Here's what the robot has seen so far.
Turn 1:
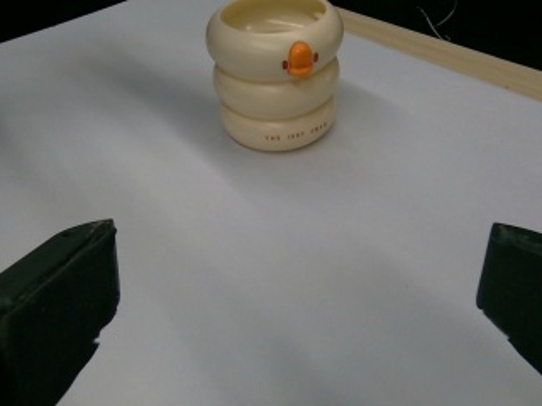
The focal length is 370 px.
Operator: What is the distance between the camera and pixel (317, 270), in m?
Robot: Pixel (317, 270) is at a depth of 0.234m.
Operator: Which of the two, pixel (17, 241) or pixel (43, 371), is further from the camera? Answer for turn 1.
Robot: For pixel (17, 241) versus pixel (43, 371), the deeper object is pixel (17, 241).
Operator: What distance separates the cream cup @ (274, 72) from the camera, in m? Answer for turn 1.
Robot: As far as I can tell, the cream cup @ (274, 72) is 0.251m from the camera.
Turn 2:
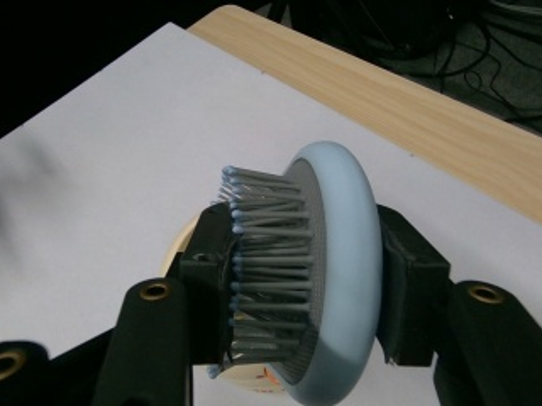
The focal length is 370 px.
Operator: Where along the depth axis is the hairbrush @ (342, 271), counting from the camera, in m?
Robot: From the viewpoint of this photo, the hairbrush @ (342, 271) is 0.078m away.
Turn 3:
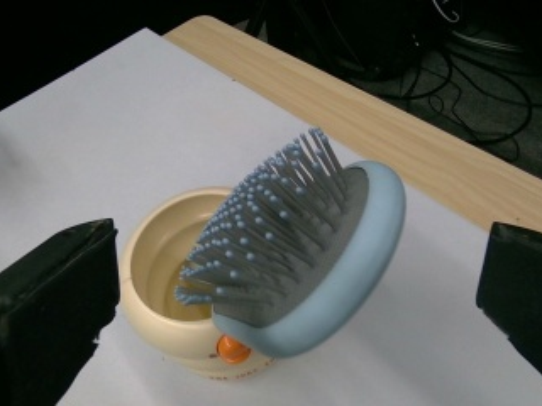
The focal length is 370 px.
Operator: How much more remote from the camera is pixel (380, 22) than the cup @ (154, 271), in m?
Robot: Measured from the camera, pixel (380, 22) sits behind the cup @ (154, 271) by 1.042m.
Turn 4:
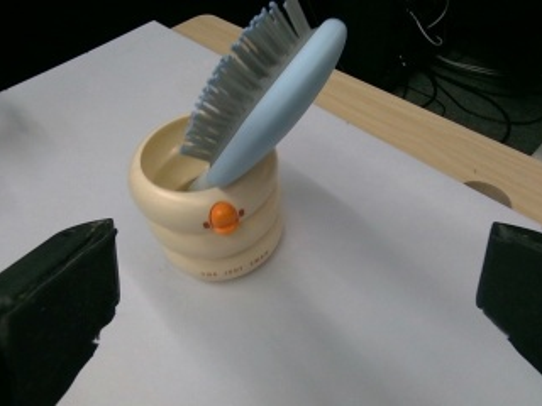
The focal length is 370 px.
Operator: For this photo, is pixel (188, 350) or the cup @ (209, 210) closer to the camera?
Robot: Between the cup @ (209, 210) and pixel (188, 350), the nearer to the camera turns out to be the cup @ (209, 210).
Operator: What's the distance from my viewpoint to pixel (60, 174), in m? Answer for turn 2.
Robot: Measured from the camera, pixel (60, 174) is 0.403m away.
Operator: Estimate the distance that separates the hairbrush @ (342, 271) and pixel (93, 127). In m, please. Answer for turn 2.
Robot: Taking depth into account, the hairbrush @ (342, 271) and pixel (93, 127) are 0.436m apart.
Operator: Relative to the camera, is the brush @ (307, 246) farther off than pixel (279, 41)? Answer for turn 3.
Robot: Nope.
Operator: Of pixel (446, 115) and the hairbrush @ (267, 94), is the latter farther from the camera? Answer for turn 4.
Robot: Nope.
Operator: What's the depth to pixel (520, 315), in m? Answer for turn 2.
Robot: The distance from the camera to pixel (520, 315) is 0.062m.
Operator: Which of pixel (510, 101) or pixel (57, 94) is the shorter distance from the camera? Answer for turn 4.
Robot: In the comparison between pixel (510, 101) and pixel (57, 94), the closer to the camera is pixel (57, 94).
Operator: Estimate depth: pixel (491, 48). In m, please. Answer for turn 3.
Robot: The camera sees pixel (491, 48) at a depth of 1.461m.
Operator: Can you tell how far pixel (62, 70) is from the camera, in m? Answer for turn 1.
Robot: In camera coordinates, pixel (62, 70) has a depth of 0.442m.
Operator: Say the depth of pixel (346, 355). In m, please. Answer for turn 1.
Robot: Pixel (346, 355) appears at a camera distance of 0.197m.
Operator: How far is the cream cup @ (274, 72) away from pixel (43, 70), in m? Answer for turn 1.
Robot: In the real scene, the cream cup @ (274, 72) and pixel (43, 70) are separated by 0.353m, point to point.
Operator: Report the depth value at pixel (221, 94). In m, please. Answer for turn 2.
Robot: The range from the camera to pixel (221, 94) is 0.422m.
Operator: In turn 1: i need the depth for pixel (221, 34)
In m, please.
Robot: Relative to the camera, pixel (221, 34) sits at a depth of 0.255m.
